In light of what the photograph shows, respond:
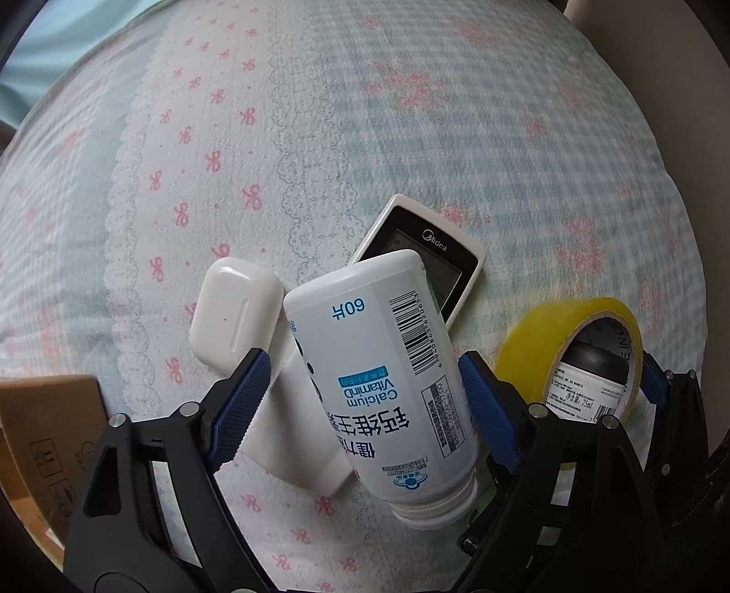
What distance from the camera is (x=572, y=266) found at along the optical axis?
0.14 m

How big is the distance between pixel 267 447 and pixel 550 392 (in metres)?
0.14

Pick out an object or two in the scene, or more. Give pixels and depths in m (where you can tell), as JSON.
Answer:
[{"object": "cardboard box", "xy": [41, 438]}, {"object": "white remote", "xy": [429, 260]}, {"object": "white earbud case", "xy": [235, 319], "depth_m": 0.122}]

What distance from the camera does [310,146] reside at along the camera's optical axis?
0.15 m

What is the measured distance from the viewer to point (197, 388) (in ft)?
0.43

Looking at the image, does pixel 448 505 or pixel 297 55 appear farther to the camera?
pixel 297 55

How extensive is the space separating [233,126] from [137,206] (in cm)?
8.6

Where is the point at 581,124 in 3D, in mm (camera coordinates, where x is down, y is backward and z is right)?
(-134, -160, 188)

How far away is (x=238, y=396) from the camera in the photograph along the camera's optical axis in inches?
3.20

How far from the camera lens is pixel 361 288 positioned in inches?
2.83

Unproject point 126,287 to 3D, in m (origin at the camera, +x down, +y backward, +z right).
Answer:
(0.006, -0.133, -0.154)

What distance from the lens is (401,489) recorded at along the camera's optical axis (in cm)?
7.0

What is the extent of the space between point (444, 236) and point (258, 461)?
0.476ft

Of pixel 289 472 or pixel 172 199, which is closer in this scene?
pixel 289 472

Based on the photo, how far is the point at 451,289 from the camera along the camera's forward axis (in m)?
0.12

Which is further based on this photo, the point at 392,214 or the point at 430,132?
the point at 430,132

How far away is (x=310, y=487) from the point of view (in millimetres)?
111

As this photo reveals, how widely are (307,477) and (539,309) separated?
150mm
